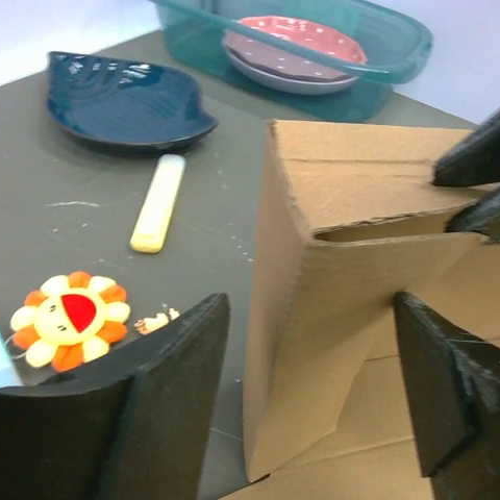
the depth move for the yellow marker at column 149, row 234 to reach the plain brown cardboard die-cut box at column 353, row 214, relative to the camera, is closer
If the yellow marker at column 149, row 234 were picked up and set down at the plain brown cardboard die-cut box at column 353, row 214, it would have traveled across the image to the right.
